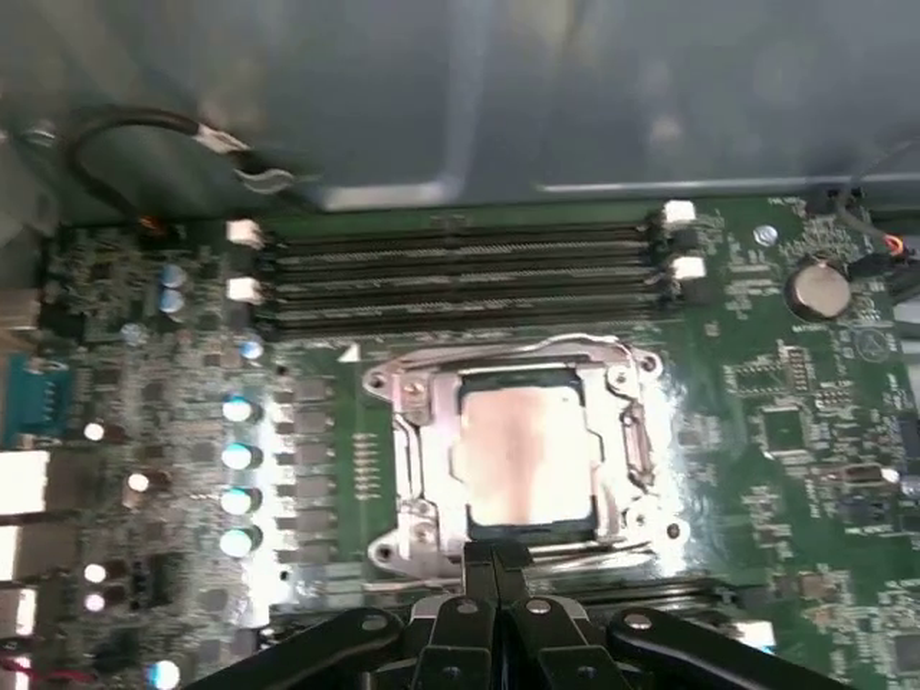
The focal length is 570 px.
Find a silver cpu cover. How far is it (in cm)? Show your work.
Location: (522, 439)
Edges: (396, 466), (646, 440)
Apparent span = √((646 - 396)² + (466 - 440)²) = 251 px
Real span ≈ 8.3 cm
Distance = focal length · real span / apparent span = 570 · 8.3 / 251 = 18.8 cm
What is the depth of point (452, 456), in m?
0.183
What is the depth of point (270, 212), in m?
0.204
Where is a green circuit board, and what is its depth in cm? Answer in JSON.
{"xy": [774, 401], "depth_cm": 19.9}
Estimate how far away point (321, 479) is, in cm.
18.1
